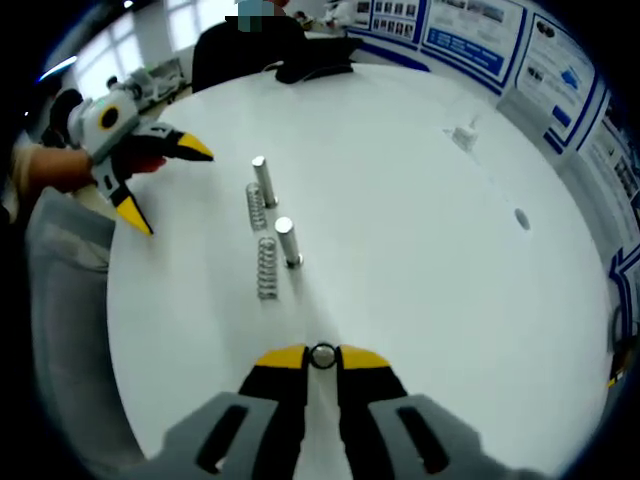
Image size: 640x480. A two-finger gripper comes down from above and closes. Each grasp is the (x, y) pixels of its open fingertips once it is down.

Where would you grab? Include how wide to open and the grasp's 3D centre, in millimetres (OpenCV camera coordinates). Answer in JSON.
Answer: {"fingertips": [[241, 189], [290, 179]], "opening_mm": 48, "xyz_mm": [-54, -60, 187]}

